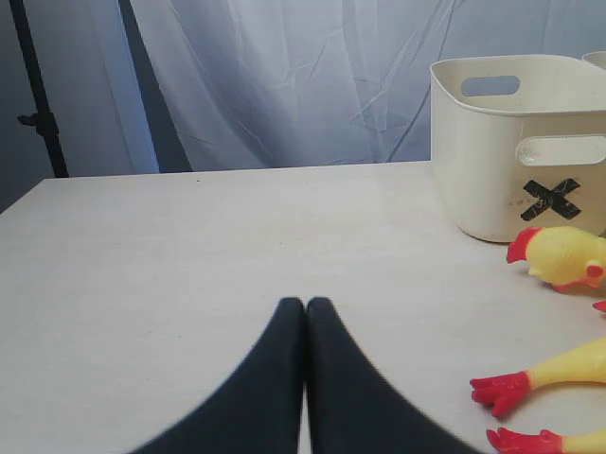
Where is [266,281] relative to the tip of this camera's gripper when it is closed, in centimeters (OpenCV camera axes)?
(-3.6, 4.2, 33.7)

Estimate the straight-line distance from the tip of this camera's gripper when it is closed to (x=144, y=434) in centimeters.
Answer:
25.8

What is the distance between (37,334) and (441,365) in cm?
34.3

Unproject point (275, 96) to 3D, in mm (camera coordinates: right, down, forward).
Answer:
(-48, -196, 832)

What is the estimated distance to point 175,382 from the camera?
355 mm

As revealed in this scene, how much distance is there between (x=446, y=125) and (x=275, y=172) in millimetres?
282

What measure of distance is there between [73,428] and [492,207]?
0.403 metres

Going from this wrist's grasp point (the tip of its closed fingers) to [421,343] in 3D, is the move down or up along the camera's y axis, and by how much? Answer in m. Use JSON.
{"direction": "down", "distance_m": 0.078}

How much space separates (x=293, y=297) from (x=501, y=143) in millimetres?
236

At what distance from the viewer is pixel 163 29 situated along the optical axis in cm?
84.3

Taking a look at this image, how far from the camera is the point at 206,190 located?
650mm

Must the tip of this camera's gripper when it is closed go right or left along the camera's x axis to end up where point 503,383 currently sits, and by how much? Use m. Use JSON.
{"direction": "right", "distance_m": 0.134}

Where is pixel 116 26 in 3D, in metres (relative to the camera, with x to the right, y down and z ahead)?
(-0.350, -0.341, 0.892)

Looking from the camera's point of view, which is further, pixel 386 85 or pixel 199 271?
pixel 386 85

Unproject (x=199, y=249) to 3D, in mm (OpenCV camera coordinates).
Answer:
(-114, 48, 516)

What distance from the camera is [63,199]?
65.8 centimetres

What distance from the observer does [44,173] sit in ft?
3.034

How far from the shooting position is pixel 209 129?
961mm

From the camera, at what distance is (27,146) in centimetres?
89.7

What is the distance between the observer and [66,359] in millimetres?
385

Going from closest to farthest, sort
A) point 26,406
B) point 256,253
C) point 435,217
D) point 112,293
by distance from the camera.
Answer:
point 26,406 < point 112,293 < point 256,253 < point 435,217

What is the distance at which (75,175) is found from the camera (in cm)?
110.8

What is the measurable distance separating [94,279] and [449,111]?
15.59 inches

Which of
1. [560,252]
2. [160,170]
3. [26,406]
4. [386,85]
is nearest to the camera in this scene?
[26,406]

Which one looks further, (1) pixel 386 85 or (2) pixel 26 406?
(1) pixel 386 85

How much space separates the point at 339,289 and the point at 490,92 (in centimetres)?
39.8
